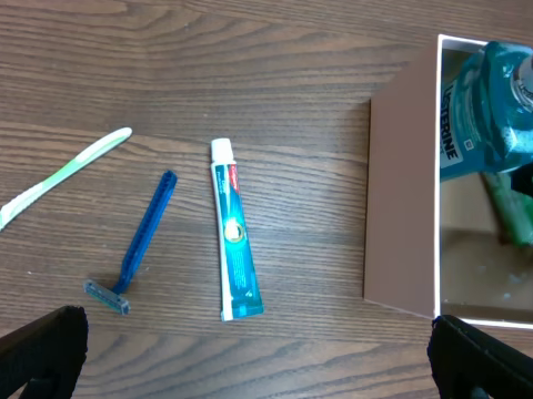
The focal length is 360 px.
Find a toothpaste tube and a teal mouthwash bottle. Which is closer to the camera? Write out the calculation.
Toothpaste tube: at (239, 289), depth ≈ 28.3 cm
Teal mouthwash bottle: at (515, 84), depth ≈ 19.0 cm
Depths: 19.0 < 28.3
Closer to the camera: teal mouthwash bottle
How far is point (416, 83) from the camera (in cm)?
25.6
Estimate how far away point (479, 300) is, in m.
0.320
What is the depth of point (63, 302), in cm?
27.5
